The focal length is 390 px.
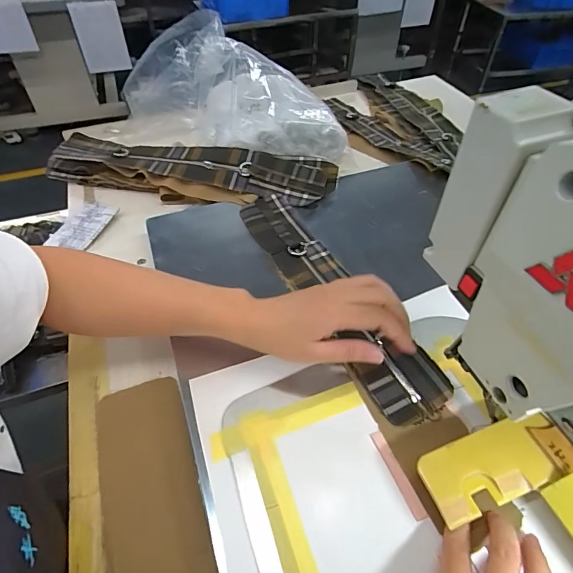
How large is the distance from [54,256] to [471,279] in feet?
1.171

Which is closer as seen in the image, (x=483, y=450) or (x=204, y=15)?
(x=483, y=450)

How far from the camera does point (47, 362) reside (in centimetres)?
72.2

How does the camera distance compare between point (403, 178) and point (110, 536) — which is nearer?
point (110, 536)

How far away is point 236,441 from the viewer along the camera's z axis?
0.343m

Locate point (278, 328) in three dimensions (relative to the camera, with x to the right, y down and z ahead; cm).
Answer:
(-0.7, 3.6, 34.1)

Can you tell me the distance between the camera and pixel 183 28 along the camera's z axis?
0.591 m

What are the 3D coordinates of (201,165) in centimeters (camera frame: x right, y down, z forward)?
(-13.0, -18.4, 60.3)

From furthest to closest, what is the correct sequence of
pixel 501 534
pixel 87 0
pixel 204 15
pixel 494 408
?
pixel 87 0 > pixel 204 15 > pixel 494 408 > pixel 501 534

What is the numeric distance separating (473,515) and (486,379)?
100 millimetres

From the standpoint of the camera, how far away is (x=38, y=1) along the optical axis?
169.8 centimetres

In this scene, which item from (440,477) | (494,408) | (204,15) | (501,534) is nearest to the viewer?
(501,534)

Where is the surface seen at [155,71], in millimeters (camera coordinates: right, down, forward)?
(-218, -356, 656)

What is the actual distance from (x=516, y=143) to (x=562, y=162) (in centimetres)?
2.9

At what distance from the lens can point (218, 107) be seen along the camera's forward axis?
26.20 inches

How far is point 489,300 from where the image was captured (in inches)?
10.36

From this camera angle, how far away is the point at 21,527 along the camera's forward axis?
9.65 inches

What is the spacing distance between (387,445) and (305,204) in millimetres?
348

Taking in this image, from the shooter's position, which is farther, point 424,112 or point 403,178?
point 424,112

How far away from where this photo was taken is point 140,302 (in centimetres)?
36.7

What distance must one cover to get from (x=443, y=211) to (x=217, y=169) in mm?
393

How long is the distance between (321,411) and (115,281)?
0.737 feet

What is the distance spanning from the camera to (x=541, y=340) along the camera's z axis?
0.229 metres
